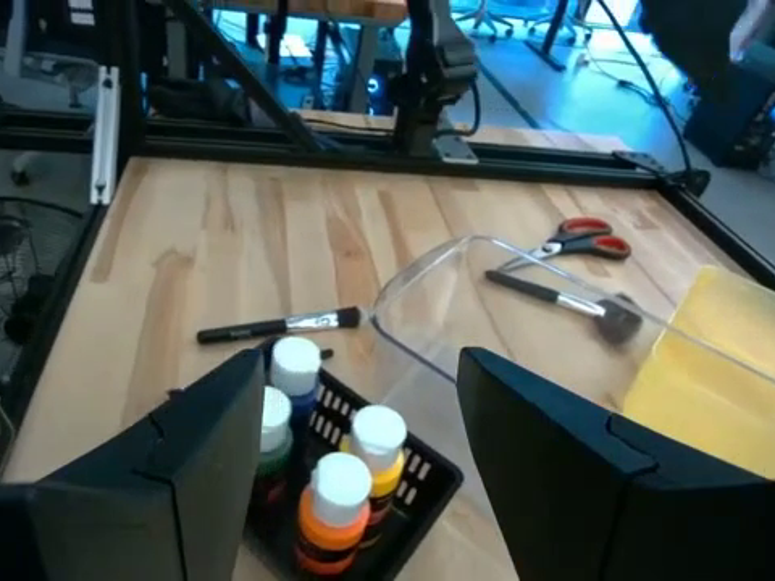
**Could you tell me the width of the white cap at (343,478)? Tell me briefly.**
Somewhere near 1.0 in.

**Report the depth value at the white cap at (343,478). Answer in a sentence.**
I'd say 9.4 in.

